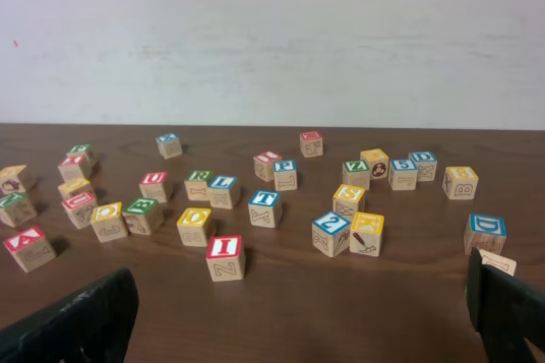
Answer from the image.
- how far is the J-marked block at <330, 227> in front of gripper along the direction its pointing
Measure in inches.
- 8.0 in in the pointing direction.
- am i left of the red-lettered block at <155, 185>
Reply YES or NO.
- NO
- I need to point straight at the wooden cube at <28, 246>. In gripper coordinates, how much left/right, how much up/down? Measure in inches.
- You'd move 10.7 in left and 5.0 in down.
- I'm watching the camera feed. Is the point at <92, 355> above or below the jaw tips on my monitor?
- In the picture, the point at <92, 355> is below the jaw tips.
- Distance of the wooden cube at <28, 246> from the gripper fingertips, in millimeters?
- Estimated at 358 mm.
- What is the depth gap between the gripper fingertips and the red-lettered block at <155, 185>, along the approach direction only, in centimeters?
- Something like 30.0 cm.
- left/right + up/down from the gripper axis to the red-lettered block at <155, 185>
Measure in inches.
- You'd move 7.3 in left and 4.3 in down.
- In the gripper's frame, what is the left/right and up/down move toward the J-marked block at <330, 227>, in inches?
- It's 1.1 in right and 4.2 in down.
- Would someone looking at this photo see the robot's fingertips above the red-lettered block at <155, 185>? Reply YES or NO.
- NO.
